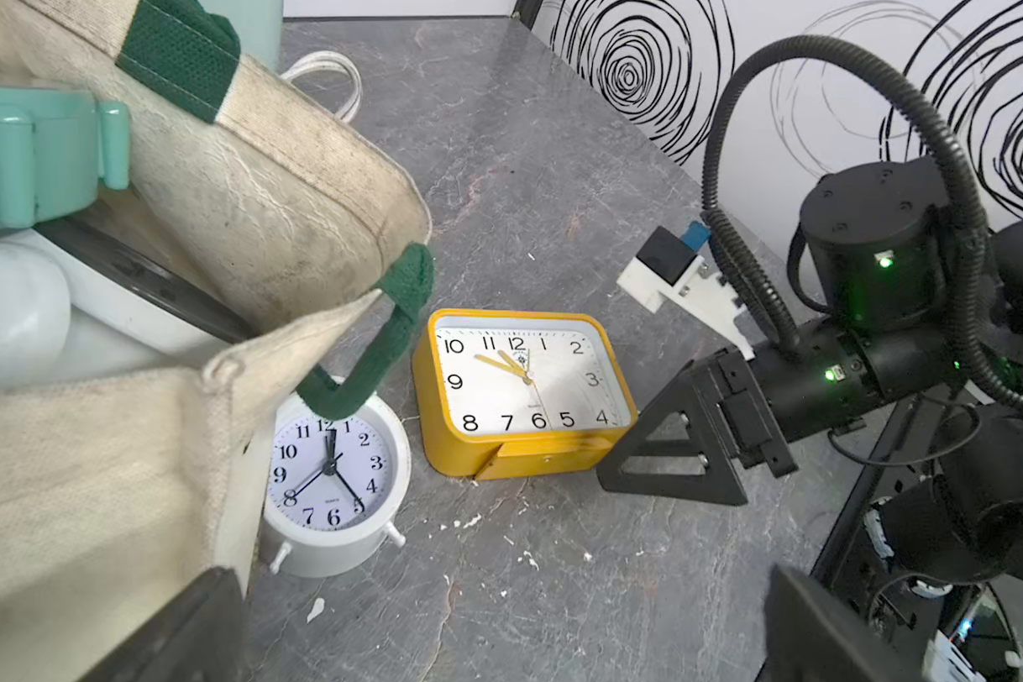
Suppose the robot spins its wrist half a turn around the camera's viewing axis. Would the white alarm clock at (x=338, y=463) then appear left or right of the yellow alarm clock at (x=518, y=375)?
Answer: right
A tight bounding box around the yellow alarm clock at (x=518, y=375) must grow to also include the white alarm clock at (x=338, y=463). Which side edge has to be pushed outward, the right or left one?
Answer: left
